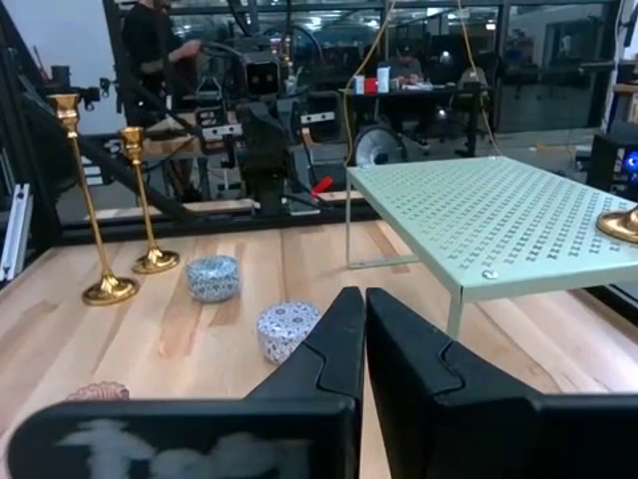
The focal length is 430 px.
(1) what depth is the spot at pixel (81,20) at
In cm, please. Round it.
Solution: 194
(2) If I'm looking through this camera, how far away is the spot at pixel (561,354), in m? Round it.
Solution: 0.40
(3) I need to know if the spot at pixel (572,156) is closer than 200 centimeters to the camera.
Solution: No.
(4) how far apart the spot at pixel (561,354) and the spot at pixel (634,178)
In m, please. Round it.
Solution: 3.49
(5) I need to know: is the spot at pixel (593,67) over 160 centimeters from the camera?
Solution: Yes.
